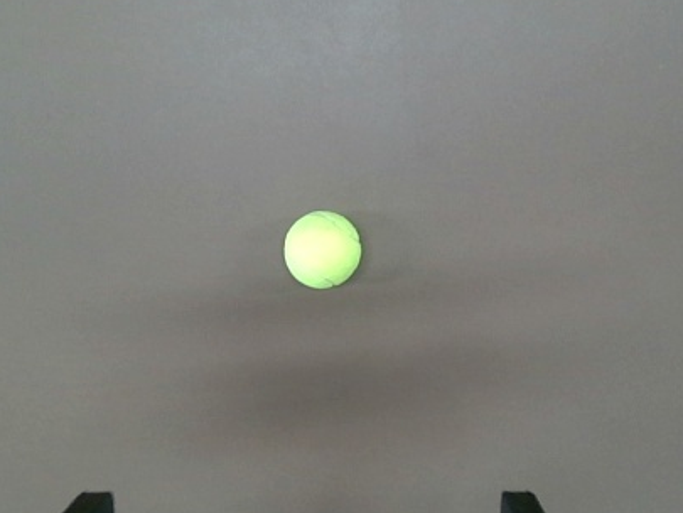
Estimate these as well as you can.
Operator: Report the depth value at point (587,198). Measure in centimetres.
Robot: 57.9cm
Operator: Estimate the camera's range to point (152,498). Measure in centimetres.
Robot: 64.5cm
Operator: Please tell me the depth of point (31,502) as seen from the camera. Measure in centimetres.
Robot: 64.9cm
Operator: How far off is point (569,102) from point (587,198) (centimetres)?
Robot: 8.6cm
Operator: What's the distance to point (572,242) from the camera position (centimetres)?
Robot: 58.7cm
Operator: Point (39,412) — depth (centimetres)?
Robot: 63.0cm
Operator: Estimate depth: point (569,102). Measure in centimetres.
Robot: 56.4cm
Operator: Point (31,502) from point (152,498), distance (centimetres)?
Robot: 12.2cm
